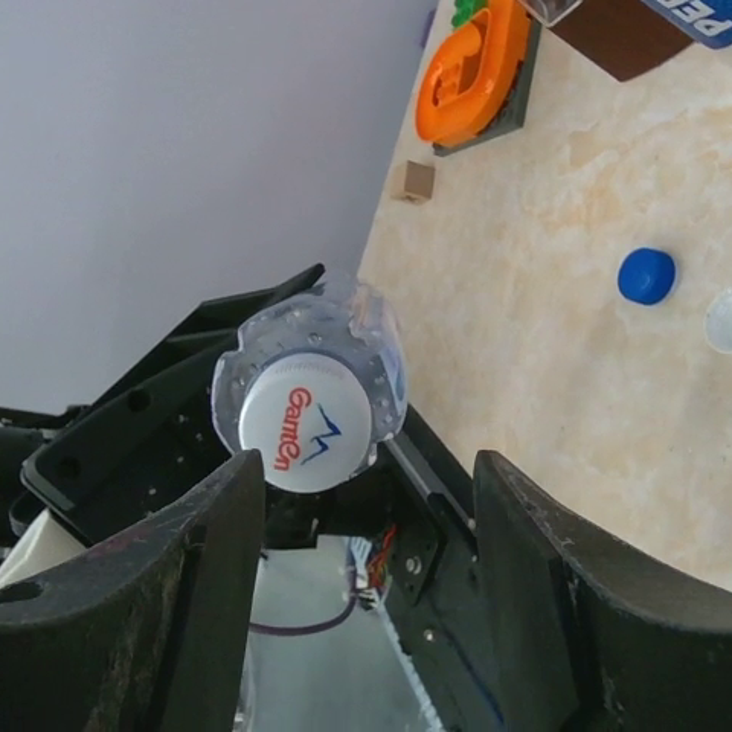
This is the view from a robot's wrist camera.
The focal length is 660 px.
Input: Which direction word would mislead someone about where the white cap at (x=304, y=415) is relative to the blue cap at (x=645, y=281), left or right?
Output: Right.
Input: If one person said the blue cap at (x=645, y=281) is left of the white cap at (x=304, y=415) and another said the white cap at (x=304, y=415) is left of the blue cap at (x=645, y=281), which claim would be wrong, the second claim or the first claim?
Output: The first claim.
Input: If a radar at the camera scanned the scene, which of the white cap at (x=304, y=415) or the blue cap at (x=645, y=281) would give the shorter echo delay?
Output: The white cap.
